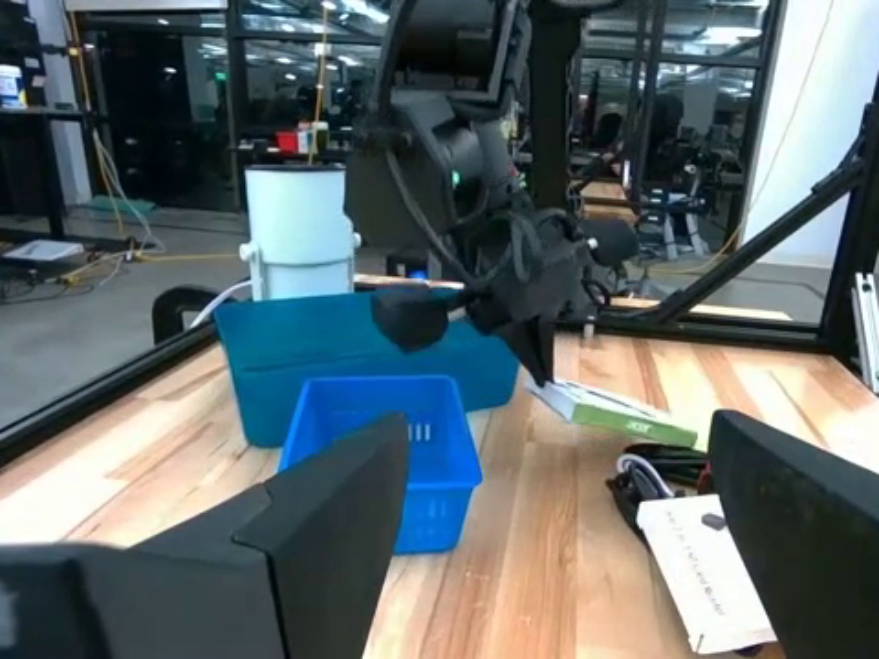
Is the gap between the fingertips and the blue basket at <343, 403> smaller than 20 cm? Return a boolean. false
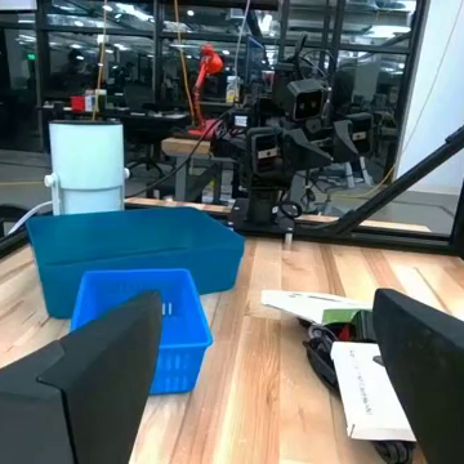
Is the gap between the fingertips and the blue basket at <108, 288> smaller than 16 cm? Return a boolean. false
